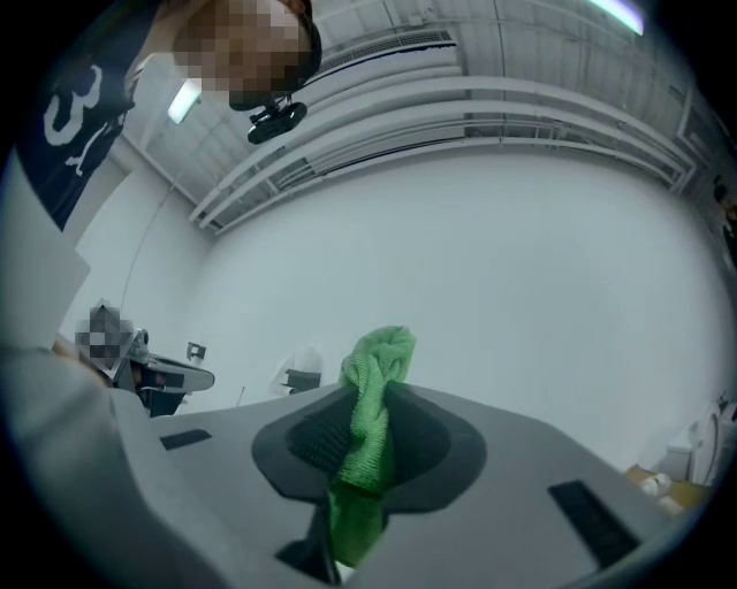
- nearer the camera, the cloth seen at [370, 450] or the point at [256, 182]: cloth seen at [370, 450]
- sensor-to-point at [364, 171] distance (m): 1.47
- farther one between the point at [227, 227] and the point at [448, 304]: point at [227, 227]
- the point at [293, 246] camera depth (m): 1.25
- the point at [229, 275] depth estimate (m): 1.49
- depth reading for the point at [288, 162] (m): 1.38
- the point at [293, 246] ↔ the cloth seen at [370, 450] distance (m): 1.39
